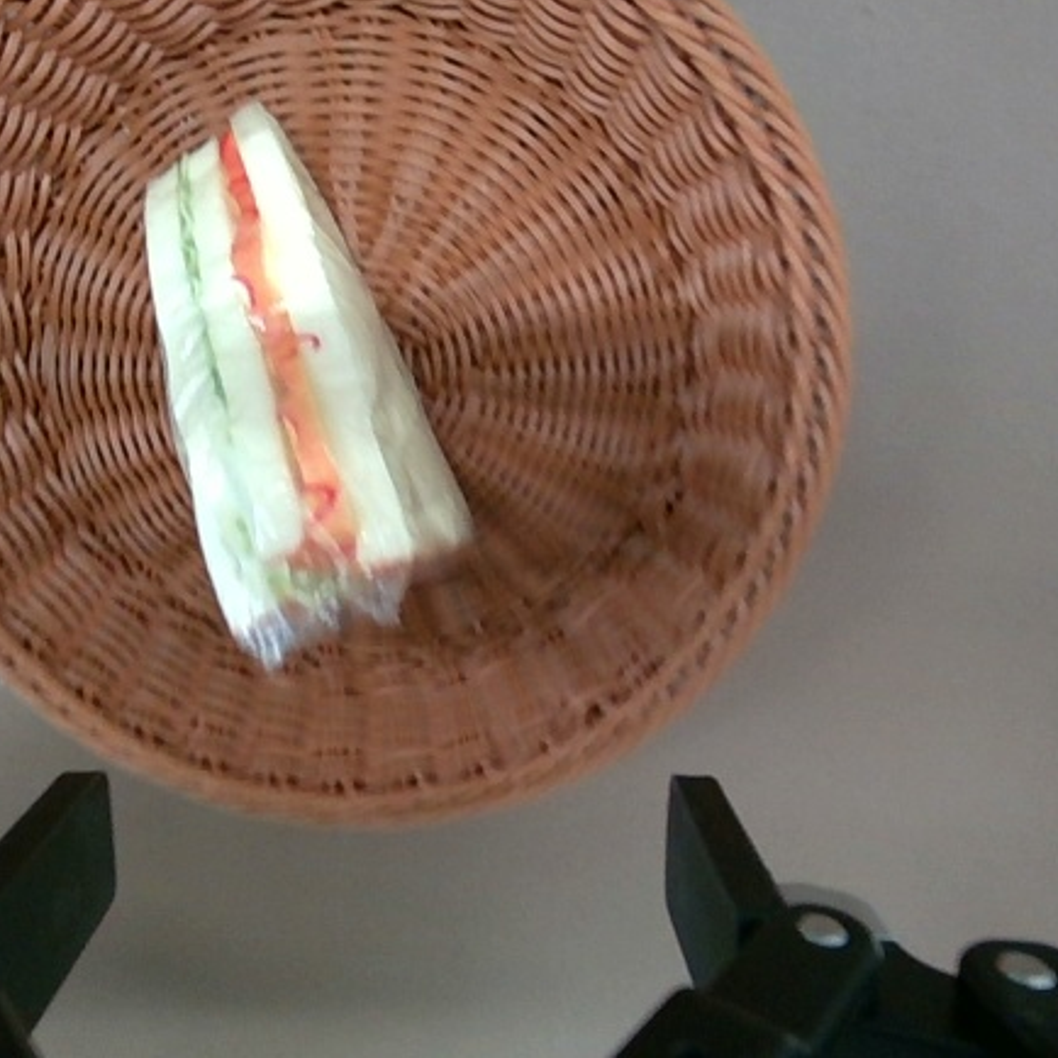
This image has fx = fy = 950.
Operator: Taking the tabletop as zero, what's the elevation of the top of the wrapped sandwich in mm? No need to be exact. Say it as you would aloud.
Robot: one hundred thirty millimetres
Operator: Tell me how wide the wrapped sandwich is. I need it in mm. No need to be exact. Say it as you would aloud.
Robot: fifty-nine millimetres
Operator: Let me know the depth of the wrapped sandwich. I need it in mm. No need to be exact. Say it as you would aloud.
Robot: two hundred nineteen millimetres
